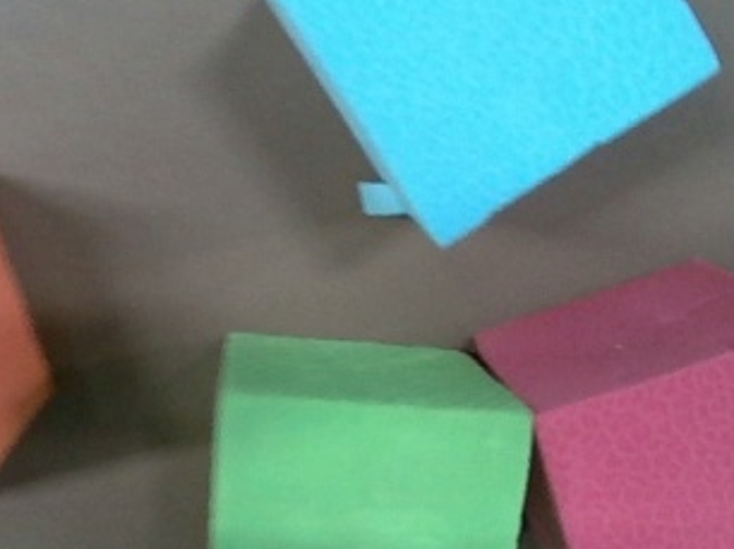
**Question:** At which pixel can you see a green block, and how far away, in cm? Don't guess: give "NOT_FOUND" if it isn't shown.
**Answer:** 365,509, 17.6 centimeters

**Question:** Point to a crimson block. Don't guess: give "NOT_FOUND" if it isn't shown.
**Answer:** 692,449

